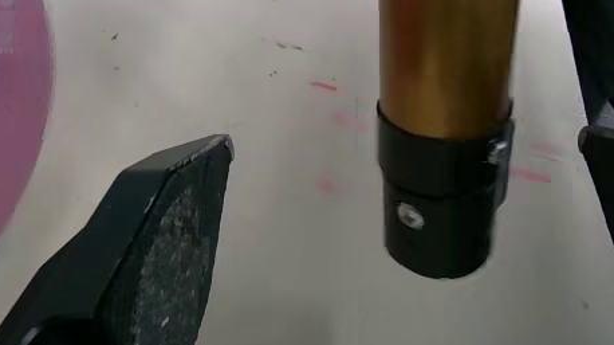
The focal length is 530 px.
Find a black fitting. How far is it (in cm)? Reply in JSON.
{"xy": [445, 187], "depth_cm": 9.3}
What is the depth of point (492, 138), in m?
0.091
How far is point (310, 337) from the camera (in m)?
0.157
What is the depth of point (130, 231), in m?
0.062
